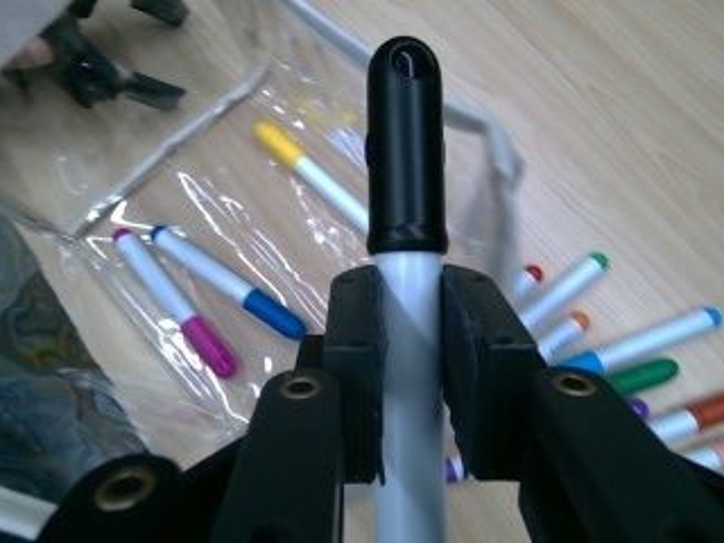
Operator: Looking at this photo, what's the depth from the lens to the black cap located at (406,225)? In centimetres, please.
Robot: Maybe 10.9 cm.
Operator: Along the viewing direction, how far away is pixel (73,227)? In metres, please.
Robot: The camera is 0.362 m from pixel (73,227).
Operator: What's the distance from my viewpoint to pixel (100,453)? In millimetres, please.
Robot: It's 327 mm away.
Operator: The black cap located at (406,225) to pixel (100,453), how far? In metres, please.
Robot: About 0.314 m, straight-line.
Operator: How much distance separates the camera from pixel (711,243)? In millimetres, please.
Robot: Maybe 339 mm.
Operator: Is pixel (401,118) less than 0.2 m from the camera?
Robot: yes
